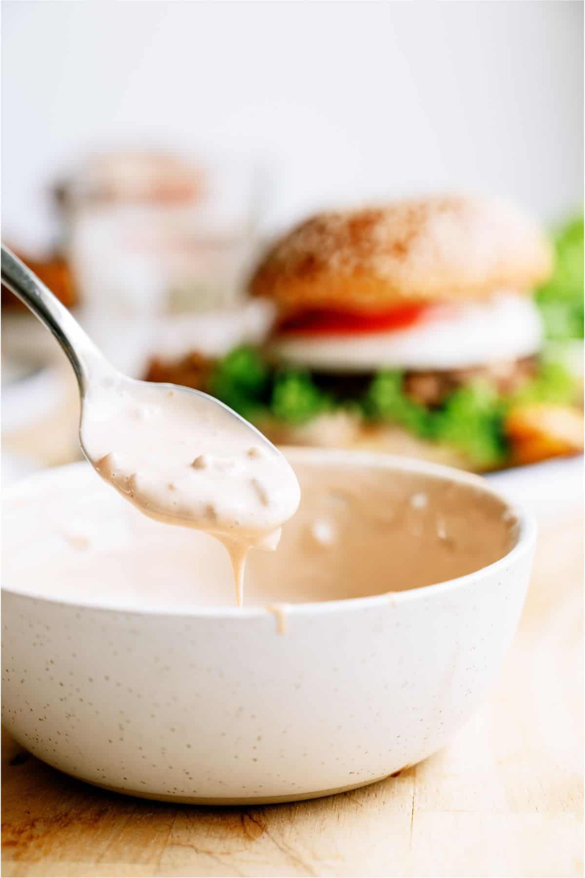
I want to know how far the top bun at <402, 256> is from the camera. Give it in centimetres.

49.4 centimeters or so.

Please tell me whether the sauce on spoon at <189, 465> or the tomato slice is farther from the camera.

The tomato slice is further away.

checking depth order, the spot at pixel <294, 430> or the spot at pixel <150, 697> nearer the camera?

The spot at pixel <150, 697>, by the look of it.

What is the depth value of the bottom bun at <361, 438>, in centimetres?

The bottom bun at <361, 438> sits about 49.5 centimeters away.

Report the depth value at the burger patty. Give it in centimetres.

Approximately 50.7 centimeters.

Which of these is closer to the viewer: the spot at pixel <138, 654> or the spot at pixel <215, 61>?

The spot at pixel <138, 654> is the nearer one.

What is the true 3D distance from the bottom bun at <361, 438> to the spot at pixel <294, 430>, in centimetres?

2.5 centimeters or so.

